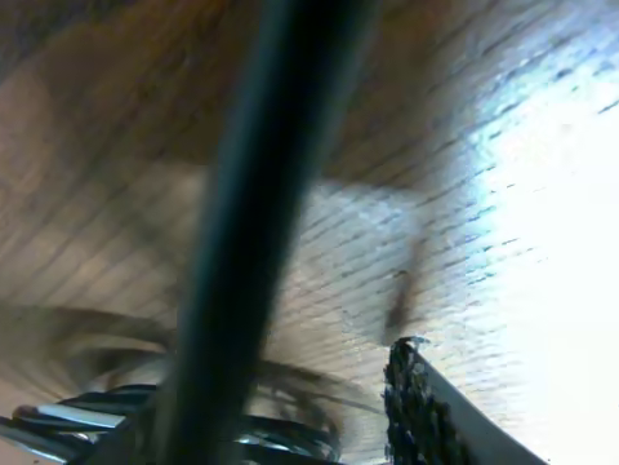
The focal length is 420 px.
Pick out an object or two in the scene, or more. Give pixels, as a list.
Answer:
- black cable (262,194)

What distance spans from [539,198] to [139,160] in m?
0.064

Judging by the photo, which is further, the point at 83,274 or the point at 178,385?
the point at 83,274

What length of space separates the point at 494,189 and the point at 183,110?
1.88 inches

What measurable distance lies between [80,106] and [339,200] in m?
0.043

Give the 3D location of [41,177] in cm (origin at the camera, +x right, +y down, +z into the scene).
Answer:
(-4.9, -1.0, 7.5)

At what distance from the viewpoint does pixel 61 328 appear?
0.119 meters

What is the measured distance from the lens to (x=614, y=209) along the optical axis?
64 millimetres

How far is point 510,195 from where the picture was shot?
6.4 cm

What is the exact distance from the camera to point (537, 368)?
9.9cm

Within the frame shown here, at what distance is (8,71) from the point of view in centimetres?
5.9

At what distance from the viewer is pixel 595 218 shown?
6.5 centimetres

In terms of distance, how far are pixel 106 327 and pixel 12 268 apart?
0.028 metres

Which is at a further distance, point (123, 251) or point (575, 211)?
point (123, 251)

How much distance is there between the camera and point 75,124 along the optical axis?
0.213ft

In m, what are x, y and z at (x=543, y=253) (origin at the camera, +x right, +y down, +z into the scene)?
(0.040, 0.004, 0.072)

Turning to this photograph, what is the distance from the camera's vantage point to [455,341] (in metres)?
0.095
